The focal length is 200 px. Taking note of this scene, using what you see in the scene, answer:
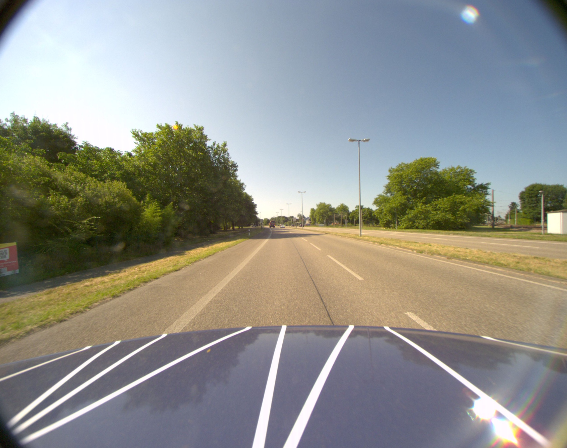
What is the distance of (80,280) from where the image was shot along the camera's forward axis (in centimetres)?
828

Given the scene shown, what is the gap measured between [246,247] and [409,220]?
38.6 meters

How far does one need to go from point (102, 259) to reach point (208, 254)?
236 inches

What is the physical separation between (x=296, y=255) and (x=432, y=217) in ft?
131

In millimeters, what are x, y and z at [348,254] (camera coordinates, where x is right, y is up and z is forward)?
(3198, -1418, 9955)

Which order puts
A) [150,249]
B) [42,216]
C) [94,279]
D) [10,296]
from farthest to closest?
[150,249] > [42,216] > [94,279] > [10,296]

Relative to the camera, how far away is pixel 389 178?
158ft

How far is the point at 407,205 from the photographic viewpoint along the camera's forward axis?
43844mm

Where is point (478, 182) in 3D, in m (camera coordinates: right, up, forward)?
(51.05, 11.37, 52.29)

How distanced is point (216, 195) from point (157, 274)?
21512 millimetres

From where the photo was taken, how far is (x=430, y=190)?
4206cm

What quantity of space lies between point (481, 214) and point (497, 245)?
49799mm

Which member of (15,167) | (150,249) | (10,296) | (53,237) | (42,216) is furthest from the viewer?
(150,249)

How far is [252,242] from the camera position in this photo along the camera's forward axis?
1871 centimetres

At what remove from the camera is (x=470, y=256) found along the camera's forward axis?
319 inches

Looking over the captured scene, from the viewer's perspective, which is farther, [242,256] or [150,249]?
[150,249]

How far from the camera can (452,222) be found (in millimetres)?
44207

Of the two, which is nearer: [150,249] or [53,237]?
[53,237]

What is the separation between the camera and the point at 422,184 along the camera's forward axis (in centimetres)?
4471

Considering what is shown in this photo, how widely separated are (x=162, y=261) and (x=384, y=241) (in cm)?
1560

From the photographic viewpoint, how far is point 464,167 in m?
51.0

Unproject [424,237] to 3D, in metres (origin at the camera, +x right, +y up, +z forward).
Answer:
(14.19, -1.15, 20.19)

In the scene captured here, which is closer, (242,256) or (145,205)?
(242,256)
